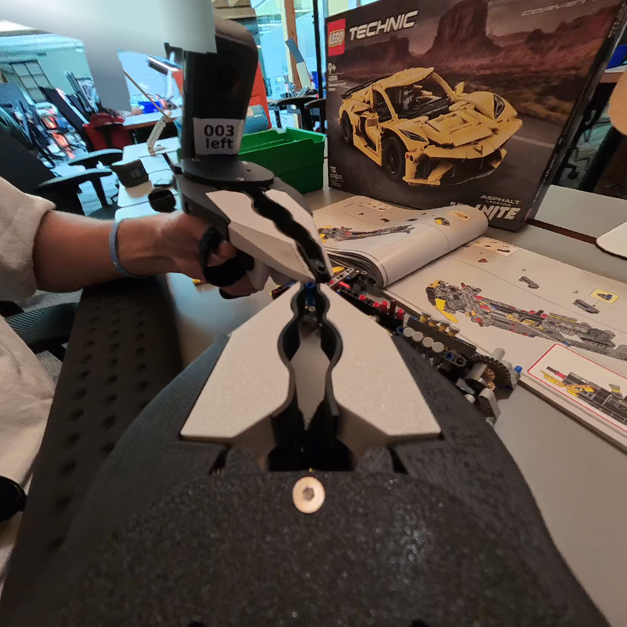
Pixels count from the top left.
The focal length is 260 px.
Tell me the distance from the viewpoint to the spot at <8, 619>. 0.122 m
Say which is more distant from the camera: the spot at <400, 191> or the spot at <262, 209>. the spot at <400, 191>
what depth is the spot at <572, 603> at 0.041 m
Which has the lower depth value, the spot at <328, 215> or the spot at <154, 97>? the spot at <328, 215>
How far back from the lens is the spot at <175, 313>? 0.315 m
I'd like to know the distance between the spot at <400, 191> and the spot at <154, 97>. 4.250 m
